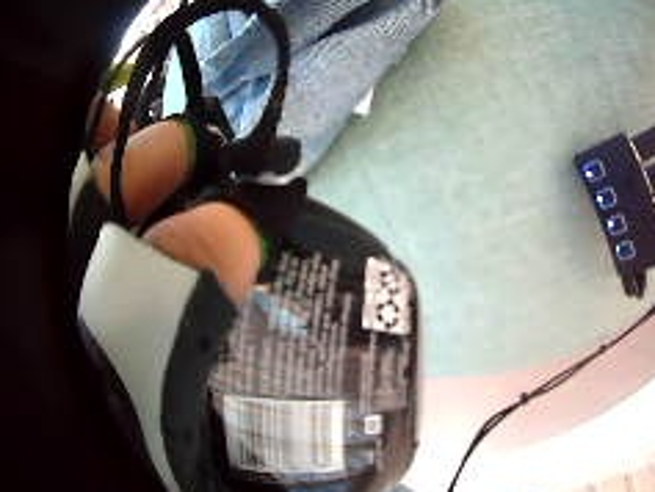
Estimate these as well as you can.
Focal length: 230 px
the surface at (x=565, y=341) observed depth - 12.3 centimeters
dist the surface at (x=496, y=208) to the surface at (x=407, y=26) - 12.9 centimeters
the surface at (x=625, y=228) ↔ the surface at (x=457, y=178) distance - 12.1 centimeters
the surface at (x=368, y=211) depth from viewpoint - 17.4 centimeters
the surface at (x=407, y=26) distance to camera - 7.4 centimeters
